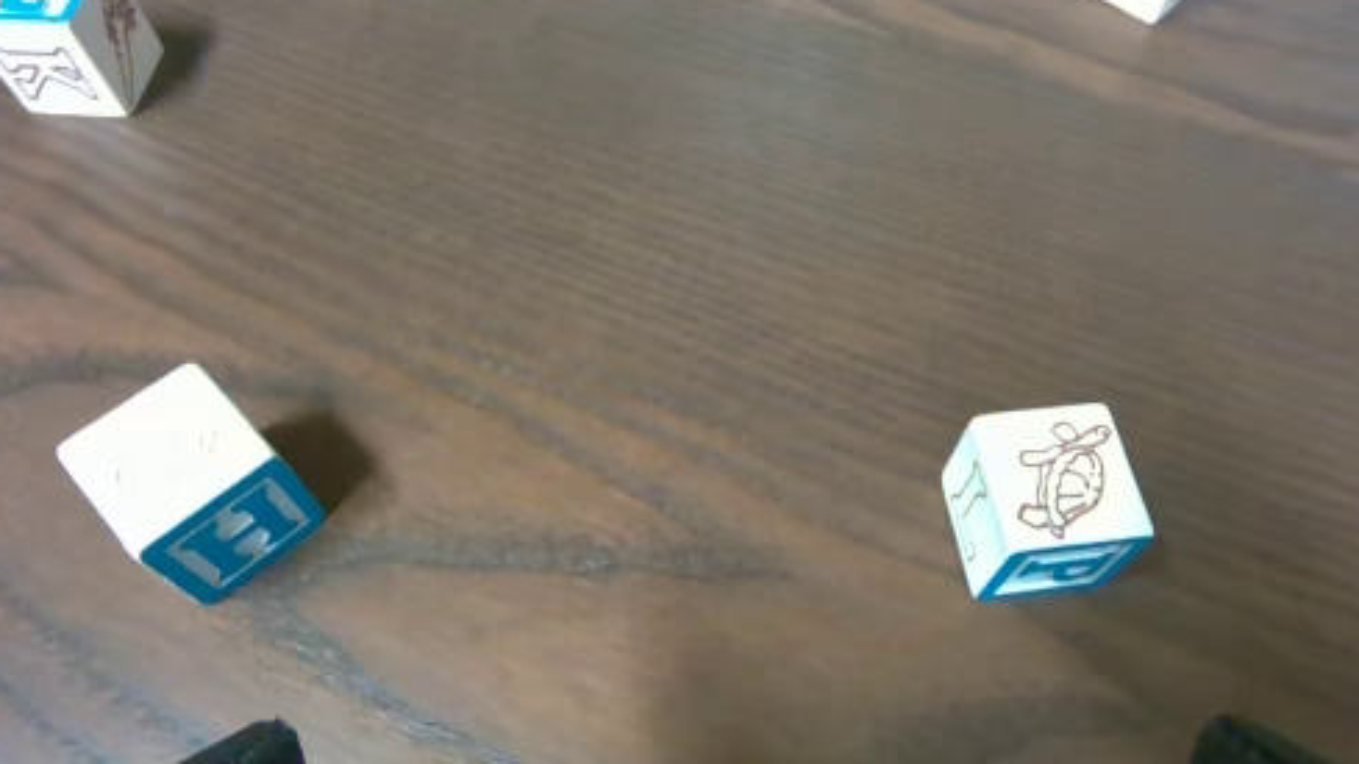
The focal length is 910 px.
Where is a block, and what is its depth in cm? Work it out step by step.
Pixel: (207, 507)
Endpoints: (127, 401), (254, 570)
Size in the image = √((254 − 127)² + (570 − 401)²) = 211 px
True size ≈ 4.1 cm
Distance = focal length × true size ÷ size in the image = 910 × 4.1 ÷ 211 = 17.7 cm
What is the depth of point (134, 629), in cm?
18.5
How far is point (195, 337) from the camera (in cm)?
21.8
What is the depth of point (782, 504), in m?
0.20
